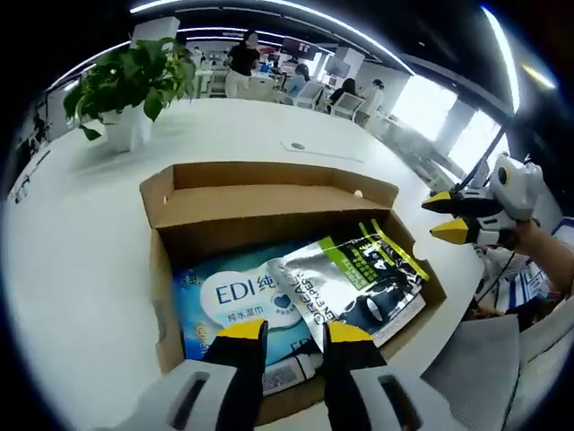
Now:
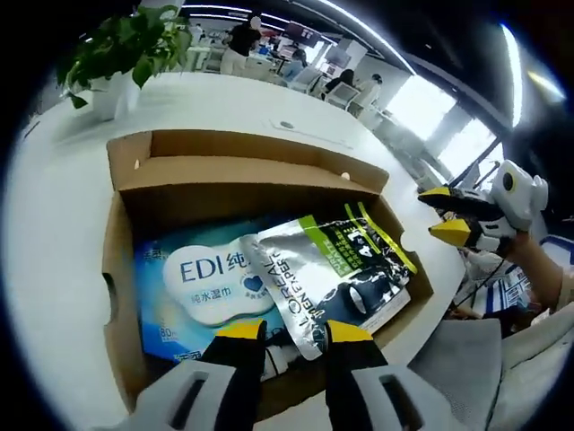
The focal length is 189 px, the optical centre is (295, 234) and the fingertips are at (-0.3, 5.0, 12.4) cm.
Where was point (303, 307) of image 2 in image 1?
[326, 319]
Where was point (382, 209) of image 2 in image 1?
[394, 223]
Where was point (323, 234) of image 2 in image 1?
[341, 253]
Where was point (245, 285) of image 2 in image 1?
[275, 303]
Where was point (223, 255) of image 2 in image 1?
[254, 278]
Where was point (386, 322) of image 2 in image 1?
[401, 328]
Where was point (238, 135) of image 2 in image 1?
[253, 164]
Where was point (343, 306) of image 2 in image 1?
[361, 316]
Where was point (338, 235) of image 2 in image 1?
[354, 253]
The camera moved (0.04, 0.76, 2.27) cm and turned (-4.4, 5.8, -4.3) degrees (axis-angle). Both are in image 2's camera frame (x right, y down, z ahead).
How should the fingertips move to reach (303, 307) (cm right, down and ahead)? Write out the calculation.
Same point in image 1: (326, 319)
Lens distortion: small
With the camera's turn undone = (326, 319) rotated by (4.4, -5.8, 4.3) degrees = (300, 303)
Disparity in y = 303 - 307 = -4 px, too small to triangulate
Depth by eye ~ 13.8 cm
Right of the camera ~ 0.6 cm
Down from the camera ~ 5.6 cm
From the fingertips = (right, down, depth) - fingertips = (0.6, 5.6, 13.8) - (-0.3, 5.0, 12.4) = (0.9, 0.6, 1.4) cm
If I closed now, would that point be between the fingertips? maybe
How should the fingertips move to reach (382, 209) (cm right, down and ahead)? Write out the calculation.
Same point in image 1: (394, 223)
Lens distortion: too large to triangulate
Depth by eye ~ 23.5 cm
Right of the camera ~ 11.7 cm
Down from the camera ~ -3.3 cm
From the fingertips = (right, down, depth) - fingertips = (11.7, -3.3, 23.5) - (-0.3, 5.0, 12.4) = (12.0, -8.3, 11.1) cm
If I closed now, would that point be between the fingertips? no
